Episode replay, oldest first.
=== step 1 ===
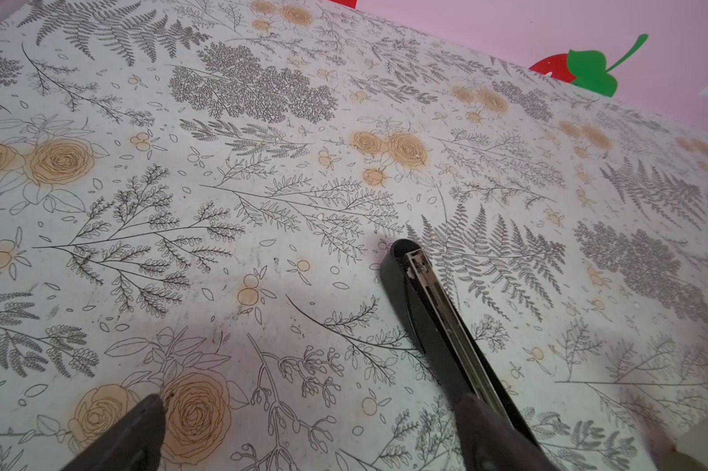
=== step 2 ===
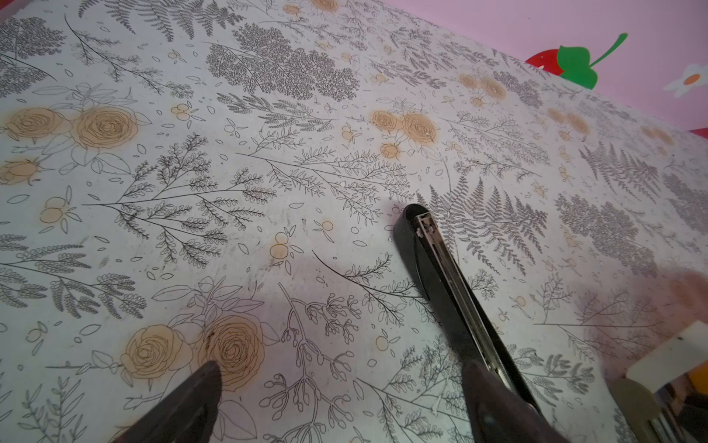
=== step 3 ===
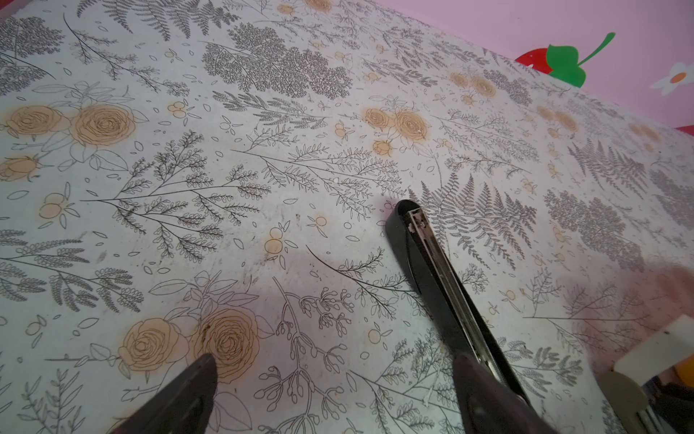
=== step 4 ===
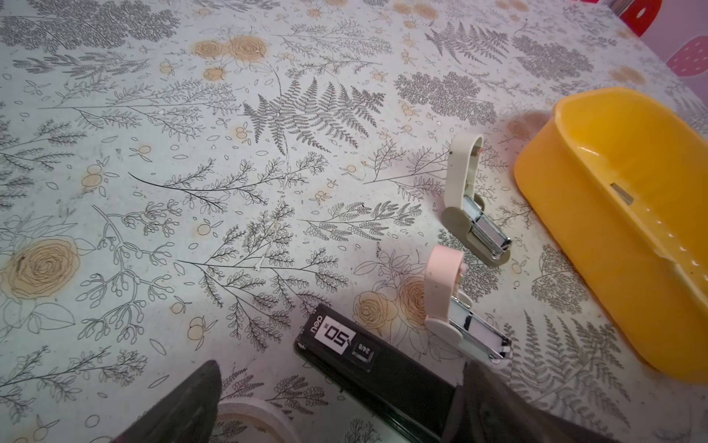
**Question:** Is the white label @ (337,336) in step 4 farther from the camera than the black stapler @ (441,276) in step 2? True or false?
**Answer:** False.

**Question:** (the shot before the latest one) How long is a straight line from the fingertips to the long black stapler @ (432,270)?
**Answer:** Roughly 10.8 centimeters.

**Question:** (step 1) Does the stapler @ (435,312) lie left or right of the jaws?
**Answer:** Right.

